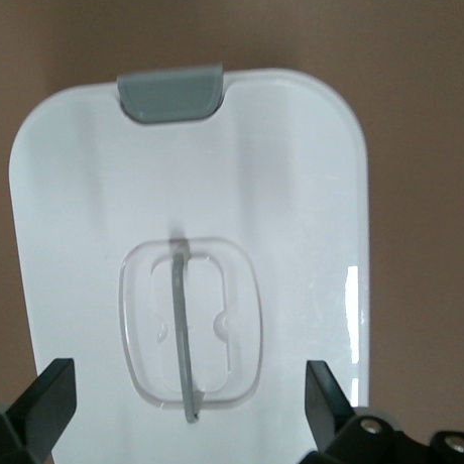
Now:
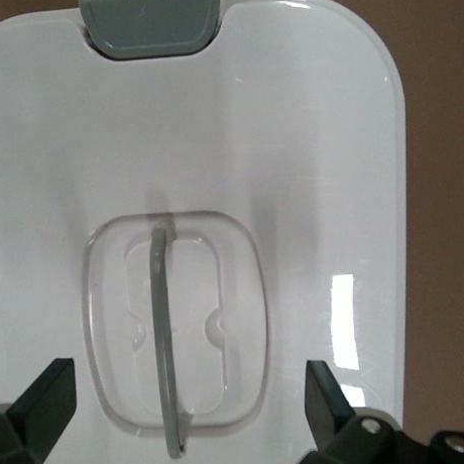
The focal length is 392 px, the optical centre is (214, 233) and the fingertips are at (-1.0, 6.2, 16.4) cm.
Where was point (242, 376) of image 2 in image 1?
[242, 363]
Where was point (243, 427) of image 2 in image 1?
[243, 402]
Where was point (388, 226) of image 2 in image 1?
[352, 250]
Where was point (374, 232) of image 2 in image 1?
[342, 254]
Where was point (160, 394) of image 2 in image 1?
[180, 376]
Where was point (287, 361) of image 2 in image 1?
[277, 352]
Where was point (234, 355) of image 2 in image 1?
[236, 347]
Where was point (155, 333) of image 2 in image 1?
[176, 330]
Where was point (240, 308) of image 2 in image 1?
[240, 310]
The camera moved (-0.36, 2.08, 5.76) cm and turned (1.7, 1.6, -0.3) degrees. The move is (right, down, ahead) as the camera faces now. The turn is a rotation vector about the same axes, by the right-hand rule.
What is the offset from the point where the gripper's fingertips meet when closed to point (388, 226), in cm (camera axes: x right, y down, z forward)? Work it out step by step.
In image 1: (352, 250)
Lens distortion: small
Corrected for the turn = (352, 250) rotated by (-1.7, -1.6, 0.3) degrees = (340, 262)
Shift in x = 340 − 388 = -48 px
Pixels from centre = 340 − 214 = 126 px
Depth = (focal length × move right − pixels from centre × move ahead) ÷ shift = (392 × (-0.36) − 126 × 5.76) ÷ (-48) = (-141.12 − 725.76) ÷ (-48) = -866.88 ÷ (-48) = 18.1 cm
Right of the camera = (x − centre x) × depth ÷ focal length = (388 − 214) × 18.1 ÷ 392 = 8.0 cm
Down from the camera = (y − centre y) × depth ÷ focal length = (226 − 233) × 18.1 ÷ 392 = -0.3 cm
Offset = (right, down, depth) − fingertips = (8.0, -0.3, 18.1) − (-1.0, 6.2, 16.4) = (9.0, -6.5, 1.7) cm
Would closing now pinch that exact spot? no
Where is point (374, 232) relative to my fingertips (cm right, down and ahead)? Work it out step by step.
In image 1: (342, 254)
Lens distortion: small
Corrected for the turn = (342, 254) rotated by (-1.7, -1.6, 0.3) degrees = (330, 266)
Shift in x = 330 − 374 = -44 px
Pixels from centre = 330 − 214 = 116 px
Depth = (focal length × move right − pixels from centre × move ahead) ÷ shift = (392 × (-0.36) − 116 × 5.76) ÷ (-44) = (-141.12 − 668.16) ÷ (-44) = -809.28 ÷ (-44) = 18.4 cm
Right of the camera = (x − centre x) × depth ÷ focal length = (374 − 214) × 18.4 ÷ 392 = 7.5 cm
Down from the camera = (y − centre y) × depth ÷ focal length = (232 − 233) × 18.4 ÷ 392 = 0.0 cm
Offset = (right, down, depth) − fingertips = (7.5, 0.0, 18.4) − (-1.0, 6.2, 16.4) = (8.5, -6.2, 2.0) cm
Would closing now pinch that exact spot? no
